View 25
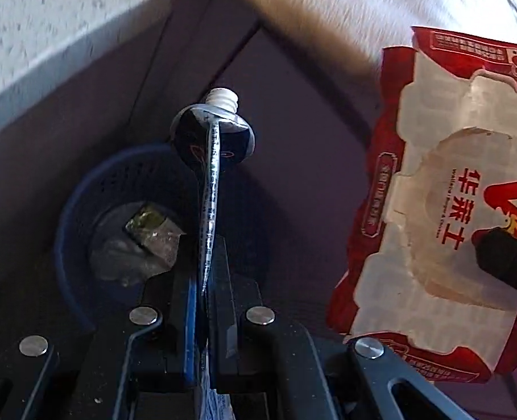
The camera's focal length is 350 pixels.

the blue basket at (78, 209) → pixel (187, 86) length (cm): 17.9
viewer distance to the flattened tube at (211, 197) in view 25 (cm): 10.4
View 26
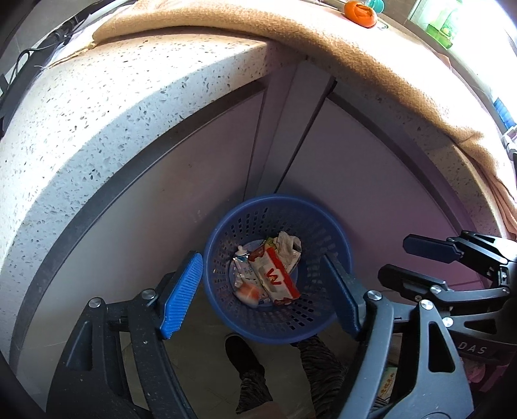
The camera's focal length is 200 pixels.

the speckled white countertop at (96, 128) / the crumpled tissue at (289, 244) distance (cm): 45.2
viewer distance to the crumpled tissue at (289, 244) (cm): 46.9
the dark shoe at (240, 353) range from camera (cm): 61.9
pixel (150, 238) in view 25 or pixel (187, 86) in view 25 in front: pixel (187, 86) in view 25
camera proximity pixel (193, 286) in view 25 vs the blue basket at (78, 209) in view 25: pixel (193, 286) in view 25
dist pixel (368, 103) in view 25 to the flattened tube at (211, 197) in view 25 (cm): 14.6
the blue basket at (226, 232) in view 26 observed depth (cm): 33.2
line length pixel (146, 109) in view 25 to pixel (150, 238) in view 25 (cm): 19.9
